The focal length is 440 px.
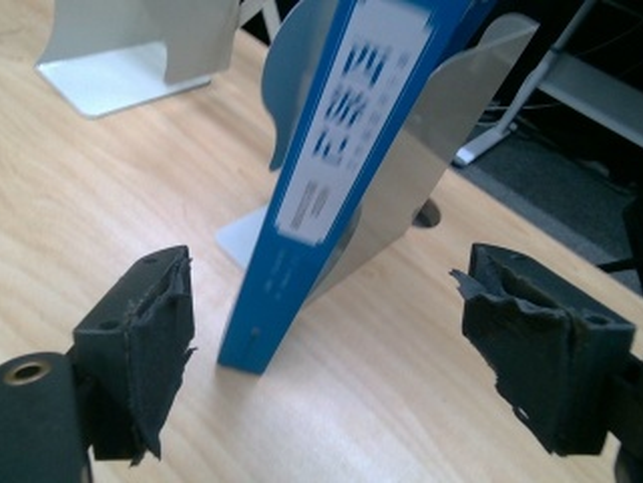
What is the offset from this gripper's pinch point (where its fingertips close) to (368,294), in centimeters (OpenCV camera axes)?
(3.2, 3.2, 20.2)

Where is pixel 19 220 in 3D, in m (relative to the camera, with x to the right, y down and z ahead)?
(-0.198, -0.014, 0.271)

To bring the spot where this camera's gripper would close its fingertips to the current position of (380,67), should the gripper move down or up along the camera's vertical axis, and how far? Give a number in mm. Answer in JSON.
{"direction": "up", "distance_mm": 51}

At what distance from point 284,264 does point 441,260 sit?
0.706ft

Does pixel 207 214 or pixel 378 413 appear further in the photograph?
pixel 207 214

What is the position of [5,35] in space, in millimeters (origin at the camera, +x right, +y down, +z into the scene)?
(-299, -195, 390)

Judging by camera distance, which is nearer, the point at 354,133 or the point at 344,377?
the point at 354,133

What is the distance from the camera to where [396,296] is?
1.055 ft

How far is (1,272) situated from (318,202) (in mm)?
214

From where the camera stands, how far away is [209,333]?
0.854 feet

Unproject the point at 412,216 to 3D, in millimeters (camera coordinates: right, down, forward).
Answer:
(70, -19, 343)

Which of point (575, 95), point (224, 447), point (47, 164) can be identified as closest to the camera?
point (224, 447)

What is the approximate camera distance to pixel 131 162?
1.092ft

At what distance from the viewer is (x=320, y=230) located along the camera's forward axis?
15.9 centimetres

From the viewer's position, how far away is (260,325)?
212mm

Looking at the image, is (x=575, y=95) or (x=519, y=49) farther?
(x=575, y=95)

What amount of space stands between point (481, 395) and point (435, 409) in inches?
1.46

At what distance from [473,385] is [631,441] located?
0.240 metres

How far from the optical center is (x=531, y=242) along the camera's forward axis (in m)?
0.409

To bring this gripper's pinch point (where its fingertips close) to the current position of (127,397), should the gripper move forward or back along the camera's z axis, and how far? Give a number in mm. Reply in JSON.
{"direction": "back", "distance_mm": 47}

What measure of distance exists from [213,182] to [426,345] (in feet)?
0.659

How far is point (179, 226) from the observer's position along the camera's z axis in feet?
1.005

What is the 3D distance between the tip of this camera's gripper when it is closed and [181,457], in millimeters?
160

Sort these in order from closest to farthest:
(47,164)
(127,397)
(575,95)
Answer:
(127,397) → (47,164) → (575,95)

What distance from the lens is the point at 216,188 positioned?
341mm

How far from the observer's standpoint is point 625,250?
1637 mm

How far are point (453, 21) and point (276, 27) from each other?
0.298m
